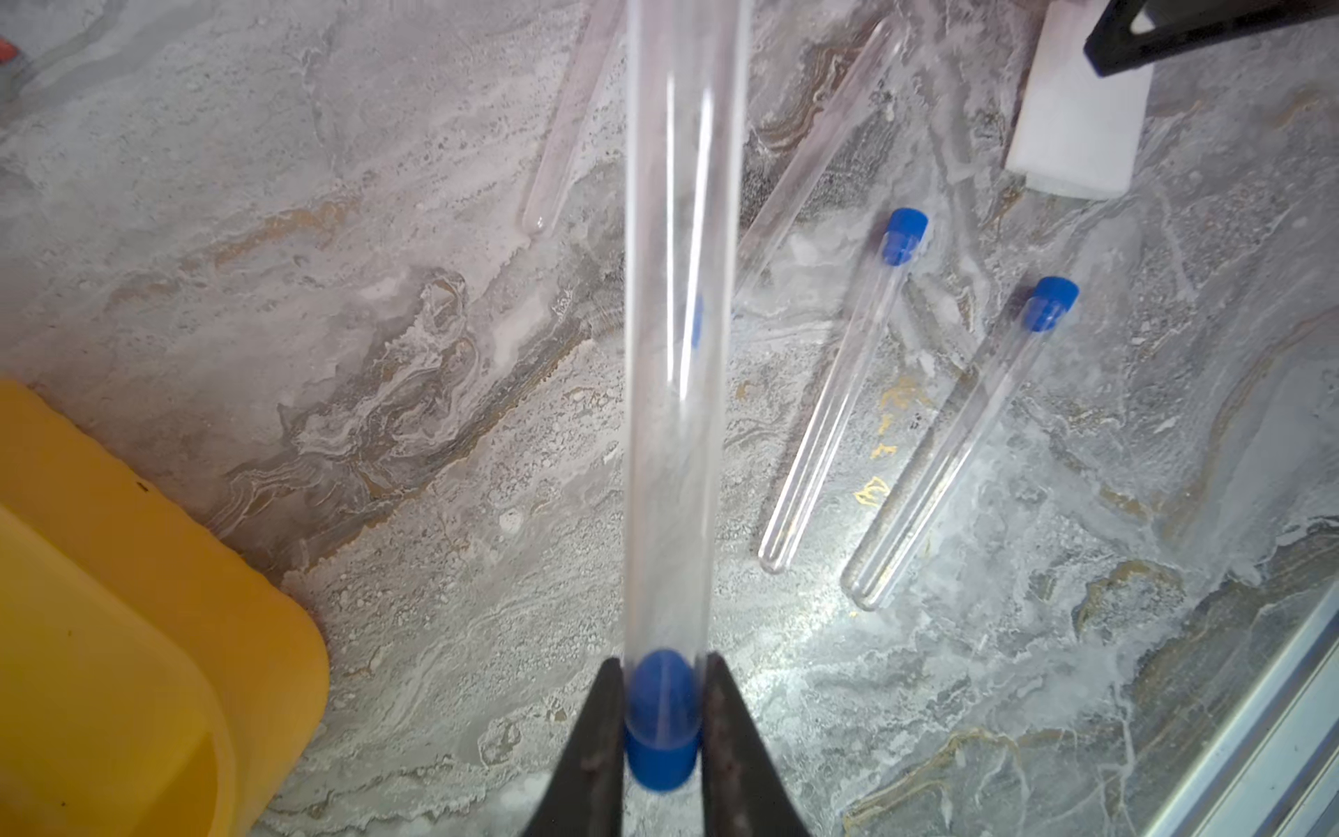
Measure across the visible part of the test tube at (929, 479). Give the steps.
Real size ≈ 16.1 cm
Endpoints: (853, 601), (1058, 277)
Size in pixels = √((1058 − 853)² + (601 − 277)²) = 383 px
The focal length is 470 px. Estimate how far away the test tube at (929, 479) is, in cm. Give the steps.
Depth = focal length × real size ÷ size in pixels = 470 × 16.1 ÷ 383 = 19.8 cm
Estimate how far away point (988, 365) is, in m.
0.213
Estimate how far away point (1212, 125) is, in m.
0.218
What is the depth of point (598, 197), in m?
0.216
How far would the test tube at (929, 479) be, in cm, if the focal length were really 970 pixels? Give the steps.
Depth = focal length × real size ÷ size in pixels = 970 × 16.1 ÷ 383 = 40.8 cm
